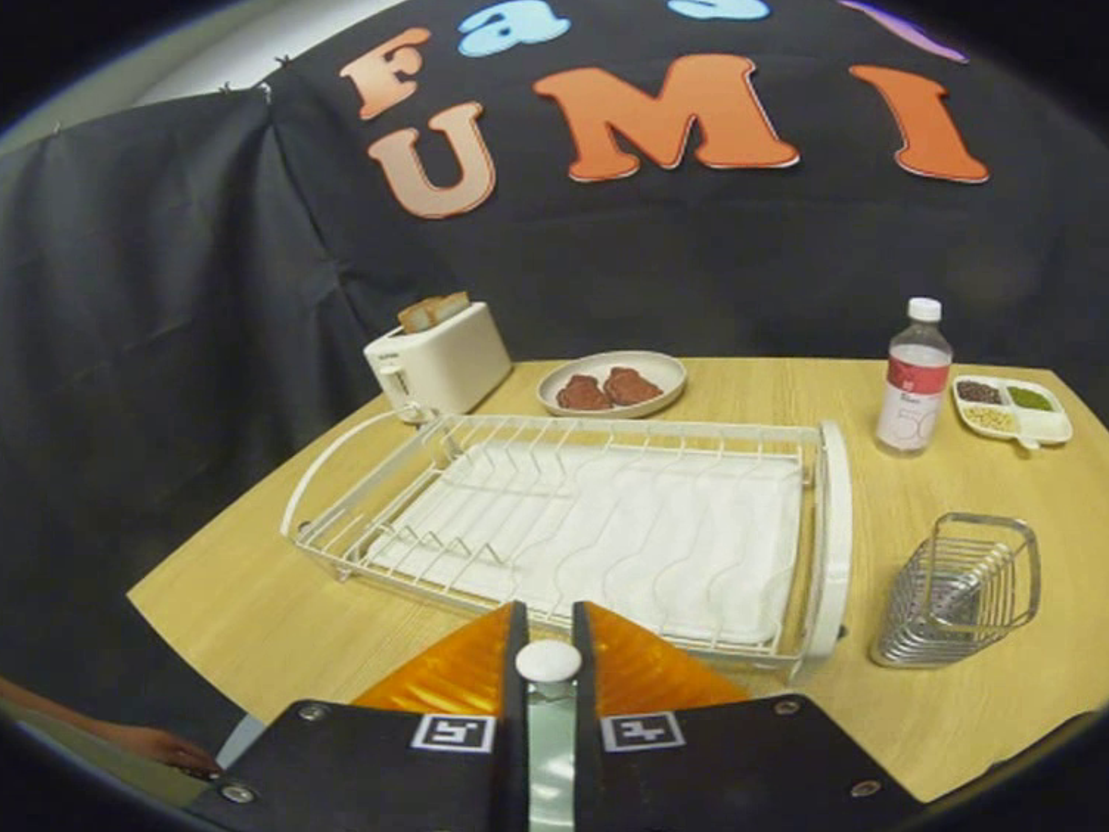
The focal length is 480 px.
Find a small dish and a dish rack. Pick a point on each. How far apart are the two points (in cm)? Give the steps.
Small dish: at (662, 371), depth: about 62.7 cm
Dish rack: at (662, 518), depth: about 39.2 cm
Difference across the image: about 19.5 cm
Depth difference = 62.7 - 39.2 = 23.5 cm
Distance = sqrt(difference across the image^2 + depth difference^2) = sqrt(19.5^2 + 23.5^2) = 30.5 cm
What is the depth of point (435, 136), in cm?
63.4
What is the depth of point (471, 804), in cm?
5.1
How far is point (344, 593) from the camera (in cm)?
41.0
